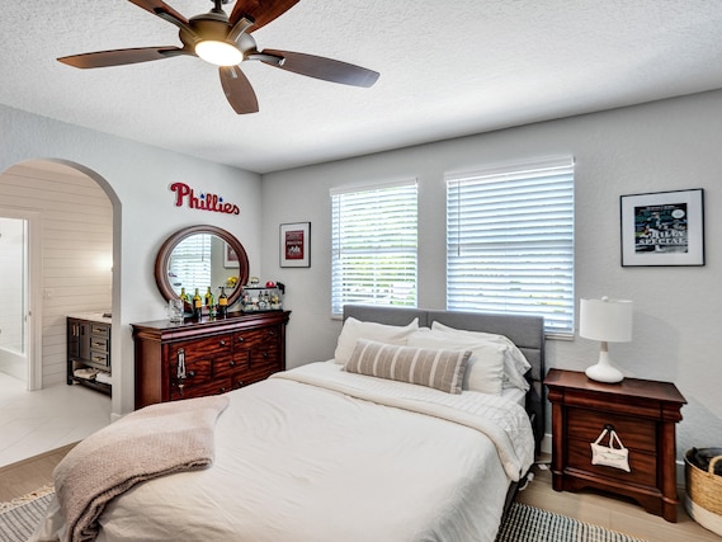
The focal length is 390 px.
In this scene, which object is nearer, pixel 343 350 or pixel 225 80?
pixel 225 80

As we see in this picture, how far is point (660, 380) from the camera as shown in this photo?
255cm

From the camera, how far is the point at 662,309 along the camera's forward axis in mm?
2546

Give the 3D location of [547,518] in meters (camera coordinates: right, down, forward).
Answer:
(1.08, 1.43, 2.19)

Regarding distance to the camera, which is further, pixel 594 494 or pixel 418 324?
pixel 418 324

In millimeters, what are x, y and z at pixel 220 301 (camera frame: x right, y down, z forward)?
(-1501, 325, 4177)

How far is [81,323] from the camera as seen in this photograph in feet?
15.6

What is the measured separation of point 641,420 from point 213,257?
399 centimetres

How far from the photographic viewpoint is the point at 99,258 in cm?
530

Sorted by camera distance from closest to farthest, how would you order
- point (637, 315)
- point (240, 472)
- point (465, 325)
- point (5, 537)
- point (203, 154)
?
point (240, 472) < point (5, 537) < point (637, 315) < point (465, 325) < point (203, 154)

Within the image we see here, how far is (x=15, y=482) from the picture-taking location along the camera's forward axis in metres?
2.69

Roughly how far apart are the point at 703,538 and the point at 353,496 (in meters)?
2.06

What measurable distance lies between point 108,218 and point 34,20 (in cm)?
408

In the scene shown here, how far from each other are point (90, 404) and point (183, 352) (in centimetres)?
172

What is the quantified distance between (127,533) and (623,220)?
10.7ft

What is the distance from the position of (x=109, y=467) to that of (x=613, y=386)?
275cm

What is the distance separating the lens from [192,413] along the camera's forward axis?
2.09 m

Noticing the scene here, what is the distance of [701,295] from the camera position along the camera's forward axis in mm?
2431

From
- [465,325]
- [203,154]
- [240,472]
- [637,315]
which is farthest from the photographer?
[203,154]

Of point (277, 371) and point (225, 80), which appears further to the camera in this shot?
point (277, 371)

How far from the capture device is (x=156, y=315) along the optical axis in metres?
3.77

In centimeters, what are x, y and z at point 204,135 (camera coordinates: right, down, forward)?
(-135, -118, 339)

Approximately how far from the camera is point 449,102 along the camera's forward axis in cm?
266
